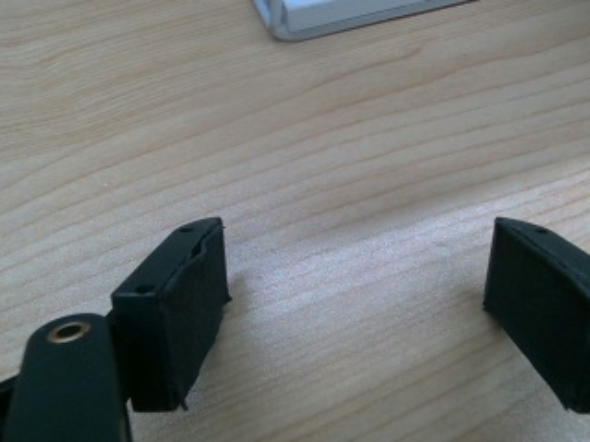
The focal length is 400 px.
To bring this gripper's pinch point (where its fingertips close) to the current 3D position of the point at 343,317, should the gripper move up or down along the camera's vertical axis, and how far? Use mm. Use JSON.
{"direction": "down", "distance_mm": 18}

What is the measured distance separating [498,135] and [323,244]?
71mm

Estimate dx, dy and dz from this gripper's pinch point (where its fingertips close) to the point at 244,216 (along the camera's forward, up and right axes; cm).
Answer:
(0.7, 0.9, -3.1)

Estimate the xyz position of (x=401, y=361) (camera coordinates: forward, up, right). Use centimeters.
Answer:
(9.8, -3.5, 2.6)

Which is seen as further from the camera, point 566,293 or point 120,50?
point 120,50

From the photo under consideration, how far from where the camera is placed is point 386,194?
0.121 metres

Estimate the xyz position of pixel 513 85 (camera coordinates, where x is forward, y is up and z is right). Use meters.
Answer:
(0.141, 0.049, 0.080)

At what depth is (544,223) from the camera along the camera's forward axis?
113 millimetres

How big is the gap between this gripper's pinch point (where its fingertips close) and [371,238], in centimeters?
0.7

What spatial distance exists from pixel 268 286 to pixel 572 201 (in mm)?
95

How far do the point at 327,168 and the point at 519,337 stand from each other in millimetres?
72

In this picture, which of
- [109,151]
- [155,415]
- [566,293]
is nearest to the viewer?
[566,293]

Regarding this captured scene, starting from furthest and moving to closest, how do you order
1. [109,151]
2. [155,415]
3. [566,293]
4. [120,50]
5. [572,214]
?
[120,50] → [109,151] → [572,214] → [155,415] → [566,293]

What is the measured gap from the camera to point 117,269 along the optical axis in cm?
11.4

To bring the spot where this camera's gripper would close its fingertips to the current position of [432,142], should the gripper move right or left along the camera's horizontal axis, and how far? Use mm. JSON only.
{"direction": "right", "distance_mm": 30}

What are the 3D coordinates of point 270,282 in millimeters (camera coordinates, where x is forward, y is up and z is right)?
(110, -17, -7)

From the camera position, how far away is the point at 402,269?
109 mm

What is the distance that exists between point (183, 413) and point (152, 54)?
5.10 inches

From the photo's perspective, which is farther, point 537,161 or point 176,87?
point 176,87

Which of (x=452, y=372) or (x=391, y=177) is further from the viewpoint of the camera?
(x=391, y=177)

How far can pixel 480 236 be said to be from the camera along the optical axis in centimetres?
11.3

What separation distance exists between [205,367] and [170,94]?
0.316 feet

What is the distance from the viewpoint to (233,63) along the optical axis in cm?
15.3

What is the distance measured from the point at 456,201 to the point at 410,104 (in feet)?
0.136

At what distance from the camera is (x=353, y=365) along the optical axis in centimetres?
9.8

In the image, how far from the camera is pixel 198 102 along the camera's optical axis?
14.4cm

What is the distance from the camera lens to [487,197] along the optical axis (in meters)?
0.119
